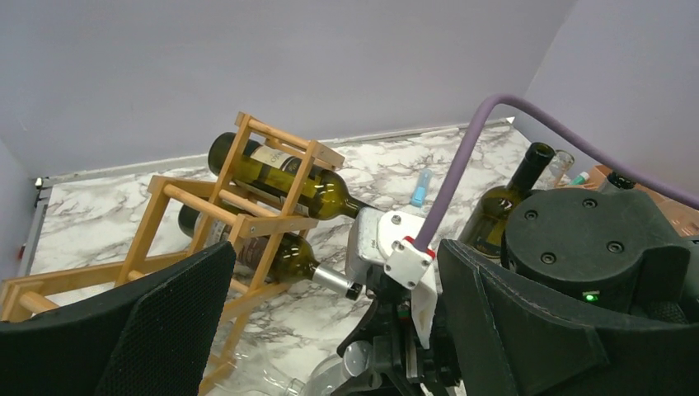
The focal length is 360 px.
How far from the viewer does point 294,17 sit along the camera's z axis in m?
0.644

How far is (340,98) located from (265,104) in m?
0.165

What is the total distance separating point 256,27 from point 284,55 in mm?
73

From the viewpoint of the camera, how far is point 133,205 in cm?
65.3

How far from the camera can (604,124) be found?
2.727ft

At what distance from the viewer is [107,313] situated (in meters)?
0.074

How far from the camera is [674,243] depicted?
0.486 ft

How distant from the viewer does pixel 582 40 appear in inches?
33.29

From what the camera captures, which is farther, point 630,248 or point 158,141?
point 158,141

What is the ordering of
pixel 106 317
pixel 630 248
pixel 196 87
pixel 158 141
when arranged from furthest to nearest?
pixel 158 141 > pixel 196 87 > pixel 630 248 > pixel 106 317

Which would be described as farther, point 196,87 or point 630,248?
point 196,87

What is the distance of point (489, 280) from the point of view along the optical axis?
3.88 inches

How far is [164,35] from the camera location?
1.940 ft

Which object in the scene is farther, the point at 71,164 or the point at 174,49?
the point at 71,164

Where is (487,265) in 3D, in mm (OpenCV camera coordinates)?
(42, 19, 110)

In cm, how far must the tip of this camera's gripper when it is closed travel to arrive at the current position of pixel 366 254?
4.2

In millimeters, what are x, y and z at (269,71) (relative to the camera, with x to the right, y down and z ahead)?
(-163, -258, 701)

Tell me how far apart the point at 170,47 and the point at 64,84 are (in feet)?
0.601

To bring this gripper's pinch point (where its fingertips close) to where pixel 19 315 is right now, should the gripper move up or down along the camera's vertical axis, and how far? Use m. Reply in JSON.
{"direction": "down", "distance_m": 0.072}

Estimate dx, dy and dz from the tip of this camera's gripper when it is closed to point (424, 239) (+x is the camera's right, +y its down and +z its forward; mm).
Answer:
(44, 0, 35)

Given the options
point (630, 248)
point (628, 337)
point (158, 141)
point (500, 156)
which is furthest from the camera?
point (500, 156)

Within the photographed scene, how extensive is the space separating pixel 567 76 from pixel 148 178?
1.006 metres

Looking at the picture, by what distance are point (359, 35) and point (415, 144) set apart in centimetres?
30.1

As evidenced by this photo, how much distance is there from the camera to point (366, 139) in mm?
884

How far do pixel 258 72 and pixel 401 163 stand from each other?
368mm

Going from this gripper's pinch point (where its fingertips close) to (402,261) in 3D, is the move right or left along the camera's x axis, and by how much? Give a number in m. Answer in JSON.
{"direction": "right", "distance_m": 0.032}

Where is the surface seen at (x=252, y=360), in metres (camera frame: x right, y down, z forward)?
(-0.139, 0.221, 0.494)
